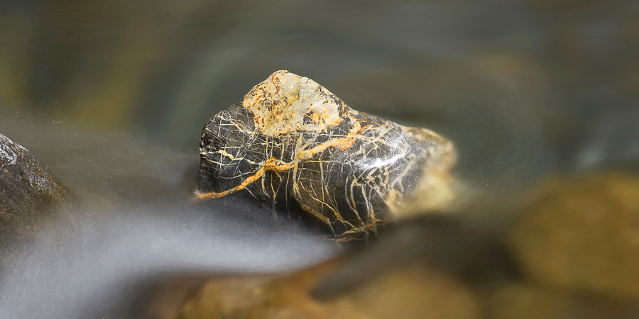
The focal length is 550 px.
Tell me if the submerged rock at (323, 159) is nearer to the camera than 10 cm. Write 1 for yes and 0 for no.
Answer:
0
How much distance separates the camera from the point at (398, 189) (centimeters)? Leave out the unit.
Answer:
28.8
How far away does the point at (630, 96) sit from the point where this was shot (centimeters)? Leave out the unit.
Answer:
28.3
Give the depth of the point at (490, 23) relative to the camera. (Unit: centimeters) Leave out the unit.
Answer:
34.3
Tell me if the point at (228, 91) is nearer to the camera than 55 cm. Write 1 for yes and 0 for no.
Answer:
1
